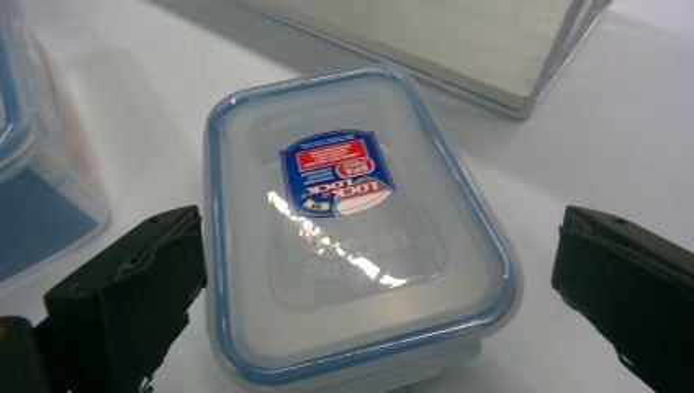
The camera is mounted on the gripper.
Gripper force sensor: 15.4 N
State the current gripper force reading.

15.4 N

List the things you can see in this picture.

A clear lidded container with a label, part of another container, a pale panel with a clear edge, a white surface and two black gripper jaws.

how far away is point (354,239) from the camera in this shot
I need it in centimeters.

11.6 centimetres

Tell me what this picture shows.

A clear plastic food container with a blue-rimmed lid sits upside down to the viewer's reading of its label, between two black gripper jaws on a white surface.

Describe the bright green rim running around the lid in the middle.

The rim around the middle lid is blue, not green.

